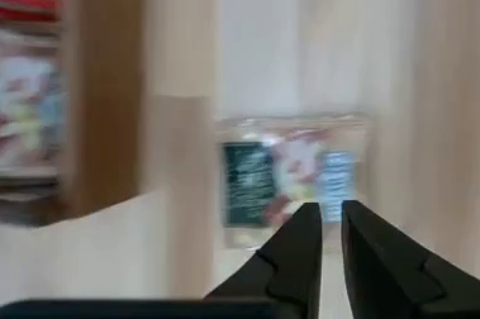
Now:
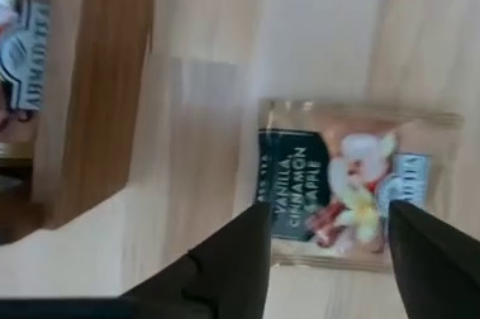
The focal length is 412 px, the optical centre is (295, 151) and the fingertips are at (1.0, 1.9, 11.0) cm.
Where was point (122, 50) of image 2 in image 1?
[121, 92]
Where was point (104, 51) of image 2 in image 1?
[104, 97]
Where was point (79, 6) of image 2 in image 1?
[80, 71]
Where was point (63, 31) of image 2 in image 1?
[72, 87]
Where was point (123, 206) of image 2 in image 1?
[137, 204]
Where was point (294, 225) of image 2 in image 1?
[253, 216]
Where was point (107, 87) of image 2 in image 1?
[110, 121]
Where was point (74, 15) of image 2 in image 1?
[77, 76]
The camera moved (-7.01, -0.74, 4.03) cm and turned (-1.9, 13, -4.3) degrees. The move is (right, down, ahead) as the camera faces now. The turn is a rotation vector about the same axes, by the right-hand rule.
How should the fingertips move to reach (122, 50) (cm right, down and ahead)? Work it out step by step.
Match in image 1: (121, 92)
Lens distortion: small
With the camera's turn undone = (121, 92) rotated by (1.9, -13, 4.3) degrees = (2, 50)
Shift in x = 2 − 122 = -120 px
Pixels from centre = 2 − 295 = -293 px
Depth = (focal length × move right − pixels from centre × move ahead) ÷ shift = (412 × (-7.01) − (-293) × 4.03) ÷ (-120) = (-2888.12 − (-1180.79)) ÷ (-120) = -1707.33 ÷ (-120) = 14.2 cm
Right of the camera = (x − centre x) × depth ÷ focal length = (122 − 295) × 14.2 ÷ 412 = -6.0 cm
Down from the camera = (y − centre y) × depth ÷ focal length = (50 − 151) × 14.2 ÷ 412 = -3.5 cm
From the fingertips = (right, down, depth) − fingertips = (-6.0, -3.5, 14.2) − (1.0, 1.9, 11.0) = (-7.0, -5.4, 3.2) cm
Between the fingers? no
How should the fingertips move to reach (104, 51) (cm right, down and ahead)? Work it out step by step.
Match in image 1: (104, 97)
Lens distortion: small
With the camera's turn undone = (104, 97) rotated by (1.9, -13, 4.3) degrees = (-21, 54)
Shift in x = -21 − 104 = -125 px
Pixels from centre = -21 − 295 = -316 px
Depth = (focal length × move right − pixels from centre × move ahead) ÷ shift = (412 × (-7.01) − (-316) × 4.03) ÷ (-125) = (-2888.12 − (-1273.48)) ÷ (-125) = -1614.64 ÷ (-125) = 12.9 cm
Right of the camera = (x − centre x) × depth ÷ focal length = (104 − 295) × 12.9 ÷ 412 = -6.0 cm
Down from the camera = (y − centre y) × depth ÷ focal length = (51 − 151) × 12.9 ÷ 412 = -3.1 cm
From the fingertips = (right, down, depth) − fingertips = (-6.0, -3.1, 12.9) − (1.0, 1.9, 11.0) = (-7.0, -5.0, 1.9) cm
Between the fingers? no
